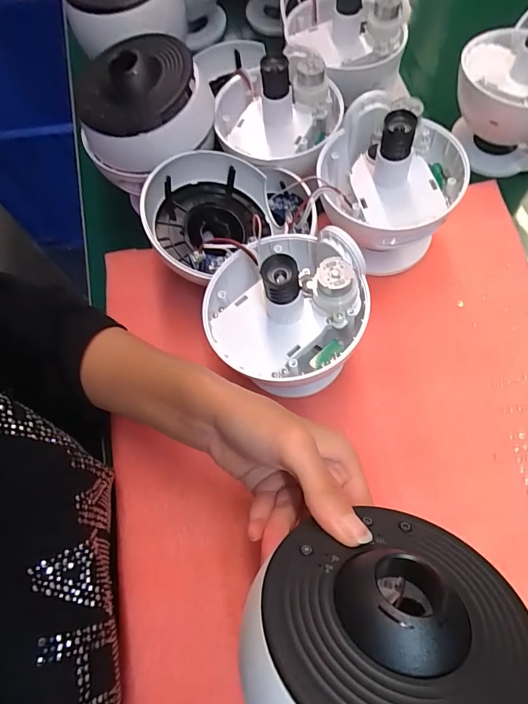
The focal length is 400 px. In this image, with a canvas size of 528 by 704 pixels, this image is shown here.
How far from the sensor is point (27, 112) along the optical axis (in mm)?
851

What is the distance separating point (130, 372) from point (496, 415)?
28.4cm

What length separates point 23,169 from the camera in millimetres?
909

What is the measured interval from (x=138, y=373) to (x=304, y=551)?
0.534ft

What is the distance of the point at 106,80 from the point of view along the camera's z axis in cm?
37.3

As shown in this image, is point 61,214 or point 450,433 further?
point 61,214

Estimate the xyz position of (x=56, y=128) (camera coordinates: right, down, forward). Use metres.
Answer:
(-0.367, -0.389, 0.814)

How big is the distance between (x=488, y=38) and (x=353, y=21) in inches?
5.16

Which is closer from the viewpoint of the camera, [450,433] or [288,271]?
[288,271]

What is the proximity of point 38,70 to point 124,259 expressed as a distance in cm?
74.4

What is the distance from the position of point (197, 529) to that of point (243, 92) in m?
0.402

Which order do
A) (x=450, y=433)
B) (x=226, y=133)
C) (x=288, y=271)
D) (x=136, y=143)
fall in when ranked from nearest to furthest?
(x=288, y=271) → (x=450, y=433) → (x=136, y=143) → (x=226, y=133)

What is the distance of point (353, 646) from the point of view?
0.406 ft

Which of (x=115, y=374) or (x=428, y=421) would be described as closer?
(x=115, y=374)

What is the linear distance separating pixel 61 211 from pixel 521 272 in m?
0.953

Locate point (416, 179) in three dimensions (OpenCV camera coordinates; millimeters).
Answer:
(124, -134, 337)

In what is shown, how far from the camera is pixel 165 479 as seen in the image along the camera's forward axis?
1.058ft

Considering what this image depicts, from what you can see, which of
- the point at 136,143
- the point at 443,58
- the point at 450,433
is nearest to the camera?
the point at 450,433

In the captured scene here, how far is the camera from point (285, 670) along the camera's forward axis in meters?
0.118

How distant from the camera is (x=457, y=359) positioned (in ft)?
1.106

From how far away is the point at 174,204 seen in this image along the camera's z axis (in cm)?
38.5

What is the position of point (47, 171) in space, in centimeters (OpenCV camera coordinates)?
(-43.2, -35.1, 90.5)

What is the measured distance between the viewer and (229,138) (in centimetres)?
40.6
